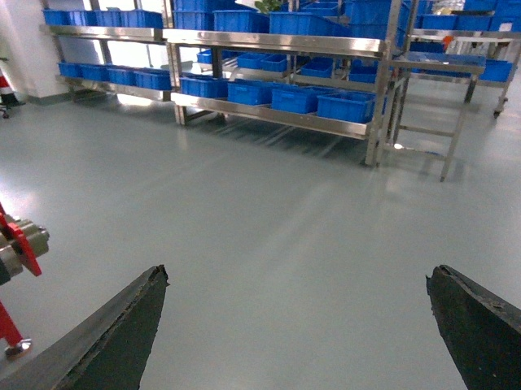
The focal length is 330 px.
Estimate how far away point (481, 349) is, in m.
0.080
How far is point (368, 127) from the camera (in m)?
2.355
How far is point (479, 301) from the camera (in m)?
0.082
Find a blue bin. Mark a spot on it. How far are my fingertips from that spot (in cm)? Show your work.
Where the fingertips would meet: at (295, 276), depth ≈ 10.1 cm
Blue bin: at (346, 109), depth ≈ 234.2 cm
Ahead = object depth - fingertip depth = 234.2 - 10.1 = 224.1 cm
Right of the fingertips ≈ 56.3 cm
Down from the fingertips ≈ -69.2 cm
Distance = sqrt(ahead^2 + right^2 + down^2) = sqrt(224.1^2 + 56.3^2 + (-69.2)^2) = 241.2 cm
